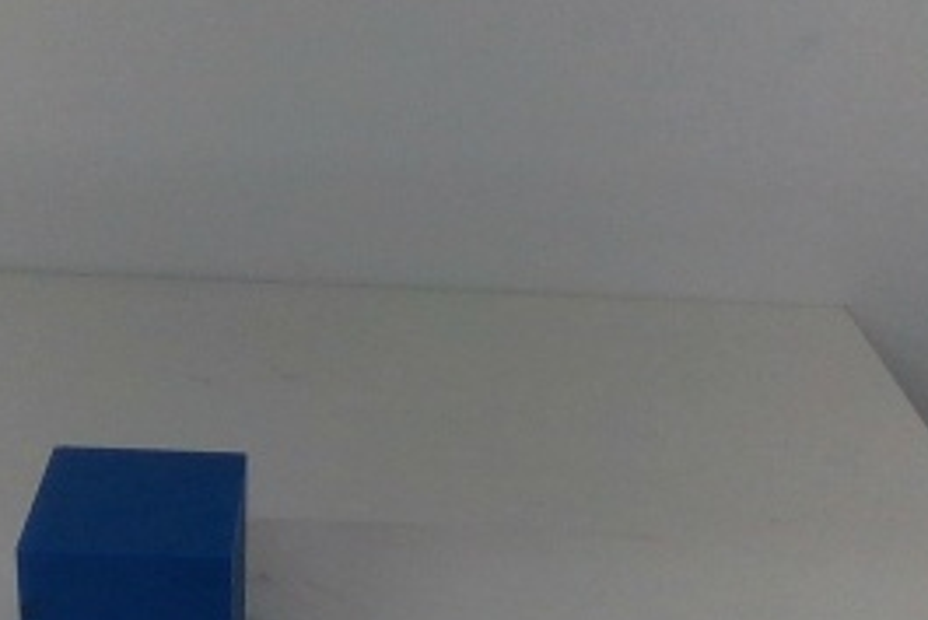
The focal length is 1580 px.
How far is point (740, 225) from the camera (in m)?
0.657
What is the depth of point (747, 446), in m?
0.548
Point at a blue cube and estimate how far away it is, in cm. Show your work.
Pixel: (134, 590)
Edge pixels: (19, 588), (243, 588)
Size in the image = 243 - 19 = 224 px
Actual size ≈ 5.3 cm
Distance = focal length × actual size / size in the image = 1580 × 5.3 / 224 = 37.4 cm
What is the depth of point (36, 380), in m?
0.572
